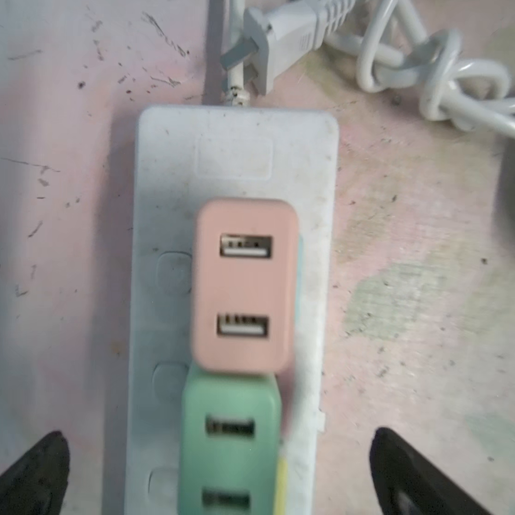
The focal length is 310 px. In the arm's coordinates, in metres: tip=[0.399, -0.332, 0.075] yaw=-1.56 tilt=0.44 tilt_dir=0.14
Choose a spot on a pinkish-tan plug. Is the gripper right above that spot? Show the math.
Pinkish-tan plug: pixel (243, 288)
Going straight down, the gripper lands at: (218, 433)
Gap right in the image ≈ 0.007 m
Gap up in the image ≈ 0.044 m
Image right, in the arm's axes = (cos(yaw), sin(yaw)) = (cos(-1.56), sin(-1.56)) = (0.011, -1.000)
Image up, in the arm's axes = (-sin(yaw), cos(yaw)) = (1.000, 0.011)
Move = gap right × image right + gap up × image up = 0.007 × (0.011, -1.000) + 0.044 × (1.000, 0.011) = (0.044, -0.007) m
Goal = tip + move = (0.399, -0.332) + (0.044, -0.007) = (0.443, -0.339) m
Length of the move = √(0.044² + (-0.007)²) = 0.045 m
Lined up (within 0.02 m)? 0.045 ≥ 0.02, so no
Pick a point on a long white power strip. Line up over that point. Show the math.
Long white power strip: pixel (236, 153)
Going straight down, the gripper lands at: (218, 433)
Gap right in the image ≈ 0.006 m
Gap up in the image ≈ 0.086 m
Image right, in the arm's axes = (cos(yaw), sin(yaw)) = (cos(-1.56), sin(-1.56)) = (0.011, -1.000)
Image up, in the arm's axes = (-sin(yaw), cos(yaw)) = (1.000, 0.011)
Move = gap right × image right + gap up × image up = 0.006 × (0.011, -1.000) + 0.086 × (1.000, 0.011) = (0.086, -0.005) m
Goal = tip + move = (0.399, -0.332) + (0.086, -0.005) = (0.485, -0.337) m
Length of the move = √(0.086² + (-0.005)²) = 0.086 m
Already lined up (within 0.02 m)? 0.086 ≥ 0.02, so no
